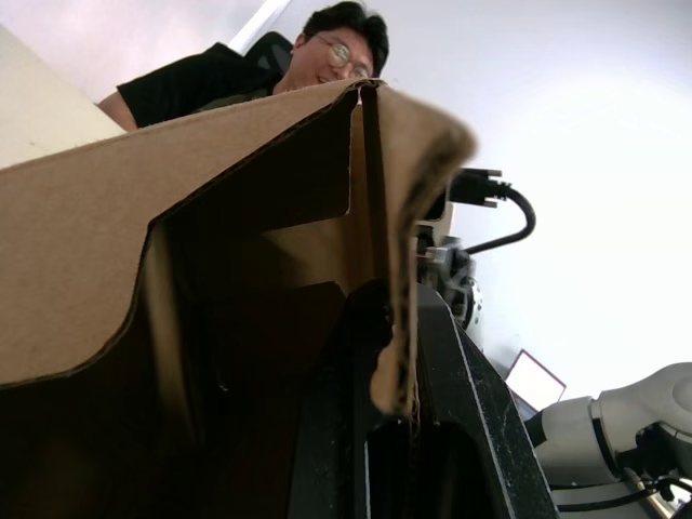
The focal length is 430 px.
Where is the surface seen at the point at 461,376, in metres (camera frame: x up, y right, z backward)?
(-0.018, 0.017, -0.065)

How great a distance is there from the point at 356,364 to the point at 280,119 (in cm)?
3.9

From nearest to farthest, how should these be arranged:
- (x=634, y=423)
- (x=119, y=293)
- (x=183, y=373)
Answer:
(x=119, y=293) → (x=183, y=373) → (x=634, y=423)

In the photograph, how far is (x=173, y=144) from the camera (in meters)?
0.06

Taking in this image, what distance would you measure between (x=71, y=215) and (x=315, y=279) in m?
0.09

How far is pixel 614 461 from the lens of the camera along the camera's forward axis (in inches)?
12.39

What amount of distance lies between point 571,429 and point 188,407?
0.32 meters

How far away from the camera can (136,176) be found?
61 mm

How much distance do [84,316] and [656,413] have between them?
1.192 feet

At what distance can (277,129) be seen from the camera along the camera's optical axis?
0.198 ft

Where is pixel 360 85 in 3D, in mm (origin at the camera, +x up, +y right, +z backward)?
(25, 2, -63)

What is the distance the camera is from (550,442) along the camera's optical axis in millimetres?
340

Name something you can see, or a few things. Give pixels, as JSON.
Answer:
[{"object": "cardboard wall", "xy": [380, 271]}]

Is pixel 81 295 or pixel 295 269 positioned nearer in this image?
pixel 81 295

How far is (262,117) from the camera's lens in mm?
62

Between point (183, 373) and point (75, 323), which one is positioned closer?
point (75, 323)

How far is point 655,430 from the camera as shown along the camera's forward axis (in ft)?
0.98

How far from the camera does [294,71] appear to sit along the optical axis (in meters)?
0.92
